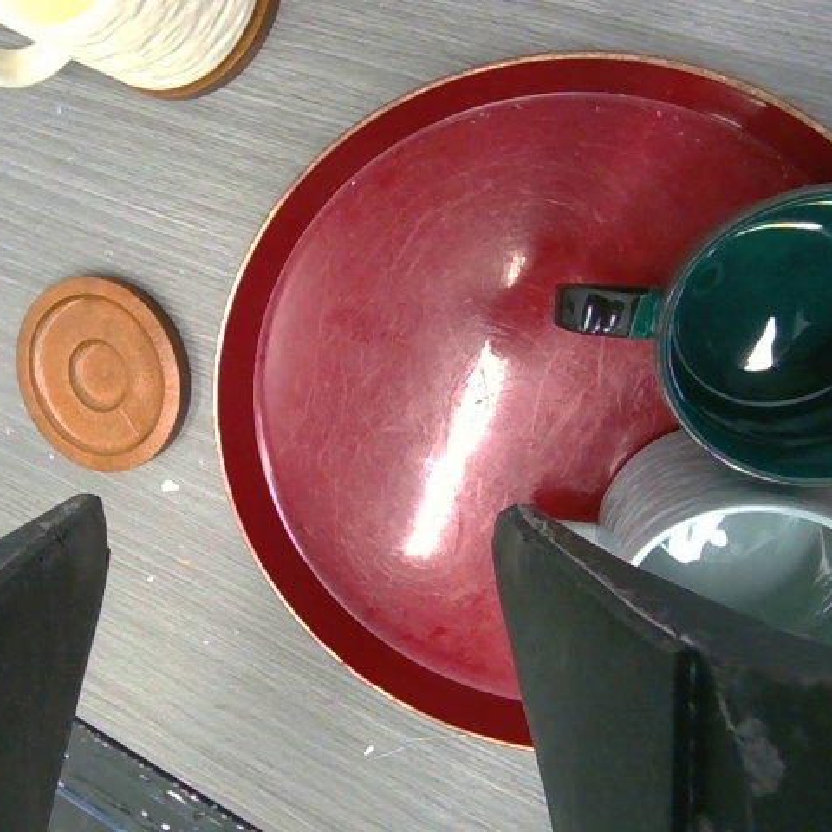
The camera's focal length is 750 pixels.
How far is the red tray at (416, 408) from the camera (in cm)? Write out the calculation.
True span ≈ 29.3 cm
Edge pixels: (307, 628), (658, 59)
Span in pixels = sqrt((658 - 307)^2 + (628 - 59)^2) = 669 px
Depth = focal length * true span / span in pixels = 750 * 29.3 / 669 = 32.8 cm
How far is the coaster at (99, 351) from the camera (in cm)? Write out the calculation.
True span ≈ 10.8 cm
Edge pixels: (103, 278), (103, 470)
Span in pixels = 470 - 278 = 192 px
Depth = focal length * true span / span in pixels = 750 * 10.8 / 192 = 42.2 cm
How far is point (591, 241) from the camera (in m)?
0.312
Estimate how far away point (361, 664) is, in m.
0.380
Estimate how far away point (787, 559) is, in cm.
30.4
